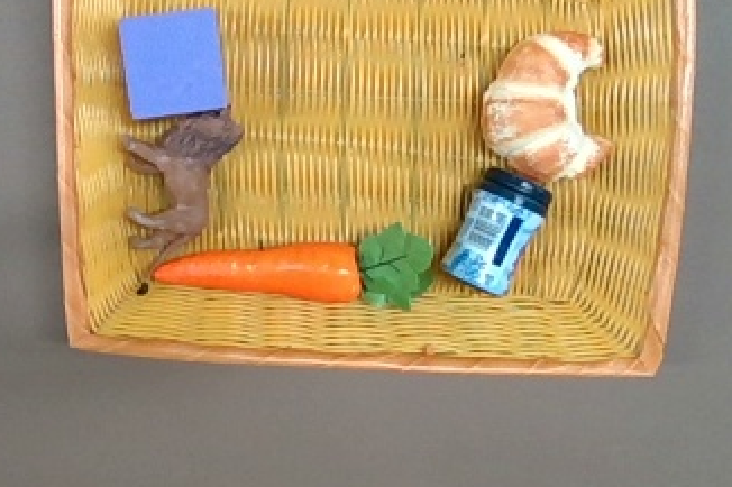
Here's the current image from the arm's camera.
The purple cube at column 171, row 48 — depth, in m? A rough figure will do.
roughly 0.53 meters

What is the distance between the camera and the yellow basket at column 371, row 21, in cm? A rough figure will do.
roughly 59 centimeters

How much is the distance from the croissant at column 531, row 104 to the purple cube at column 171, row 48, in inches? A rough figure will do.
roughly 9 inches

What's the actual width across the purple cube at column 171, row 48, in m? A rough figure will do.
roughly 0.06 meters

